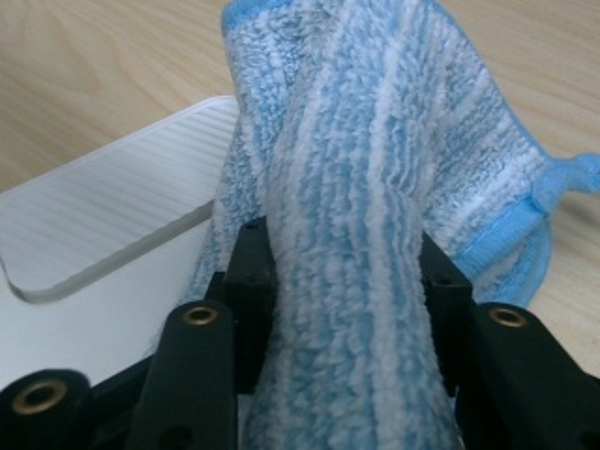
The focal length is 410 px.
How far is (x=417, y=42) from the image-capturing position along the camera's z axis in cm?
8.5

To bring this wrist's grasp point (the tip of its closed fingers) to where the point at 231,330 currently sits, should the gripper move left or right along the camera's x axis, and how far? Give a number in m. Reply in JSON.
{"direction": "left", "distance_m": 0.017}

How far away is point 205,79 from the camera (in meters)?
0.182

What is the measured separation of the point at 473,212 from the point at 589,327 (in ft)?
0.208

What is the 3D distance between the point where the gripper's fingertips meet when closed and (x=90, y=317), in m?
0.070

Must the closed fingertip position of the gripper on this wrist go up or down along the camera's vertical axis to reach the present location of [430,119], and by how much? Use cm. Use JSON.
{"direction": "up", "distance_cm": 2.9}

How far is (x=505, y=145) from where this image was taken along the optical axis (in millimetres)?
102

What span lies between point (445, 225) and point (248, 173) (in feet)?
0.166

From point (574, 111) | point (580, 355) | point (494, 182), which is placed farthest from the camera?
point (574, 111)

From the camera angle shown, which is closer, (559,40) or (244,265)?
(244,265)

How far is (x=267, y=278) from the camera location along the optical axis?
0.067m

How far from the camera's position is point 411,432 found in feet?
0.157

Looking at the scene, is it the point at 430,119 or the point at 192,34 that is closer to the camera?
the point at 430,119

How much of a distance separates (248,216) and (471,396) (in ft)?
0.183

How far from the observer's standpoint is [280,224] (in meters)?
0.072

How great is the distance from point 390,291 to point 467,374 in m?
0.021

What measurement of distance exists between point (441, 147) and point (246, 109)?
47 mm

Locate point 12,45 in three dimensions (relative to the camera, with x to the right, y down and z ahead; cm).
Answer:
(-14.1, -8.8, 19.5)

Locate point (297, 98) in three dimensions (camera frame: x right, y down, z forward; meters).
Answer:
(-0.001, -0.026, 0.083)

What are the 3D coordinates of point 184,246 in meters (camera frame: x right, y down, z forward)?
(-0.037, 0.007, 0.130)

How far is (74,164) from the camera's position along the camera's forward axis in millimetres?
150

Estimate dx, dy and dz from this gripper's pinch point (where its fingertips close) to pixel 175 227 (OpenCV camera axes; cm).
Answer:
(-4.8, -0.6, 2.1)

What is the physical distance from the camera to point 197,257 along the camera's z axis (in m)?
0.125

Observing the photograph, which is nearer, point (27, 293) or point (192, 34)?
point (27, 293)

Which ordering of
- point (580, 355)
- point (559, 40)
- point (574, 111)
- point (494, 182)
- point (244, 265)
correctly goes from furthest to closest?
point (559, 40) > point (574, 111) > point (580, 355) > point (494, 182) > point (244, 265)

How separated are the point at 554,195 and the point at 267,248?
7.8 centimetres

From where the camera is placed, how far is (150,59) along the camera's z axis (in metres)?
0.189
